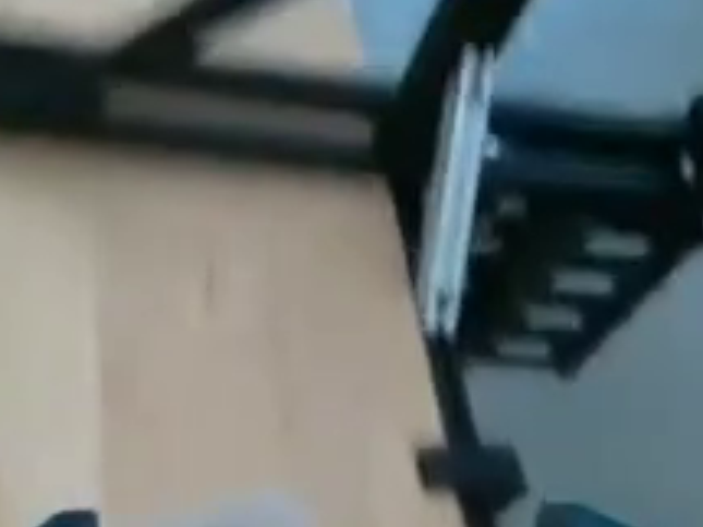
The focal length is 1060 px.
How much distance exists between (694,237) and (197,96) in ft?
1.149

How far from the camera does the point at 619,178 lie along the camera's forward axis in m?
0.724

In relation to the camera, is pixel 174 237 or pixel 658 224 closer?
pixel 174 237

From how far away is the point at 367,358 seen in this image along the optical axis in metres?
0.591

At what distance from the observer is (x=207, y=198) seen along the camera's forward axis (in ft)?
2.051

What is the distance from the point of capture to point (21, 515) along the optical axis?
46.4cm

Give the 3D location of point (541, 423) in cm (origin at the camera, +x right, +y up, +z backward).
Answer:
(29.2, -25.3, -169.4)

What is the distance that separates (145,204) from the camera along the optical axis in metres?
0.605

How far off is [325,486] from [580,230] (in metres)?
0.294

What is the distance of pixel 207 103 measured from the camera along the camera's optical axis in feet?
2.154

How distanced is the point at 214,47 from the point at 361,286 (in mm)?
189

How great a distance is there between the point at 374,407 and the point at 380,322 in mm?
58

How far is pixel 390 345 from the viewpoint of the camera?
602 millimetres

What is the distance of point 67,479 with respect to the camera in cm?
48.3

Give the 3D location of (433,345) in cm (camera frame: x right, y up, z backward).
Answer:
(4.5, -4.7, -61.2)

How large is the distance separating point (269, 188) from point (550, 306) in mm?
254

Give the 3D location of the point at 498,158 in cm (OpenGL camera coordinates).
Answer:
(9.2, 6.6, -70.8)

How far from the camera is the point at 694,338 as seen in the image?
6.344ft

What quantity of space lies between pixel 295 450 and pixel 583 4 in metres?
2.053
